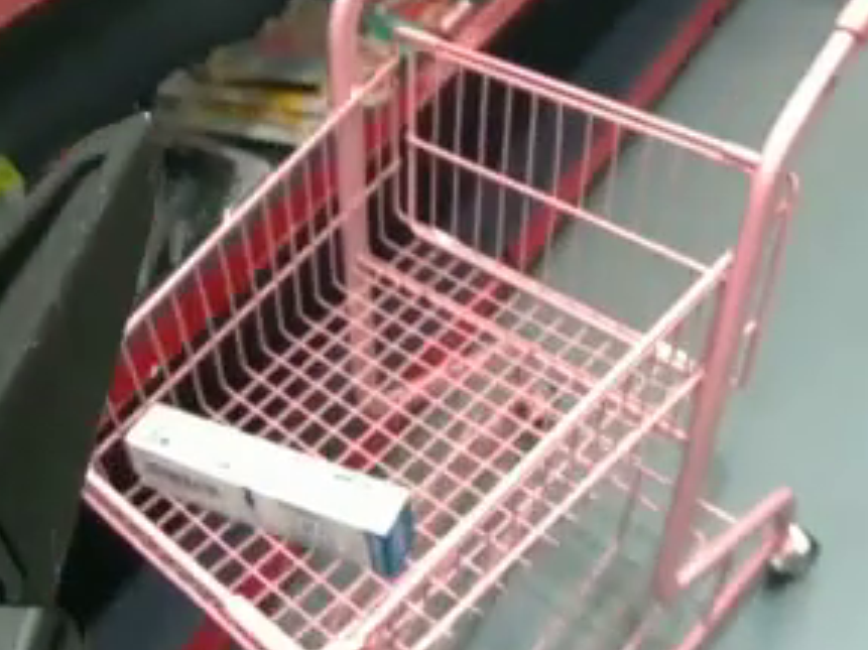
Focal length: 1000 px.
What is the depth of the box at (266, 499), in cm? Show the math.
True span ~ 5.7 cm
Endpoints: (257, 527), (284, 450)
Span in the image = sqrt((284 - 257)**2 + (527 - 450)**2) = 82 px
Depth = focal length * true span / span in the image = 1000 * 5.7 / 82 = 69.5 cm
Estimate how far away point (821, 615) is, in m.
1.197
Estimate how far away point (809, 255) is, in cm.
158.1
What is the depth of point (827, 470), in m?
1.328
